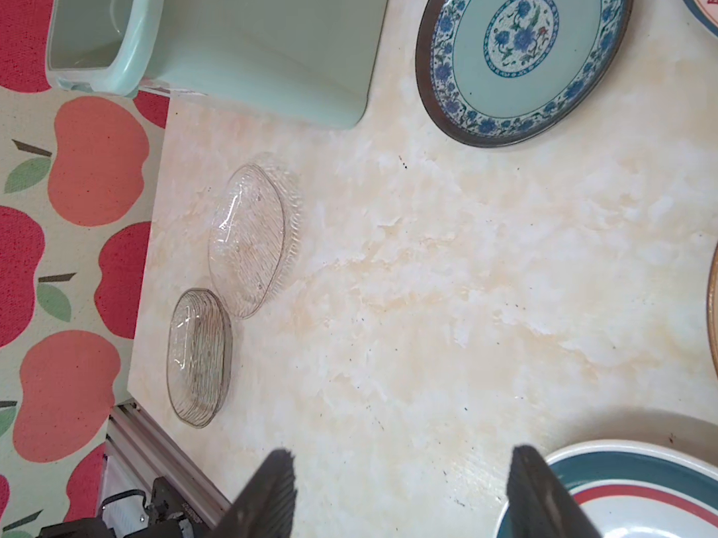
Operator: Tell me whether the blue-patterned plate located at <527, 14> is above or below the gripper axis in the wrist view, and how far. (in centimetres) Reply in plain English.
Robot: A correction of 6.8 cm up.
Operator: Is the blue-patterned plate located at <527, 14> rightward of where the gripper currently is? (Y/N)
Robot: Y.
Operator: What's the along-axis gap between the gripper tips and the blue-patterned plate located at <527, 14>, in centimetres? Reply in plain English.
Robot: About 25.7 cm.
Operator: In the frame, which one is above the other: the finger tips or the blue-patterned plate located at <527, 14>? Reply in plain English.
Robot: The blue-patterned plate located at <527, 14> appears above the finger tips in the frame.
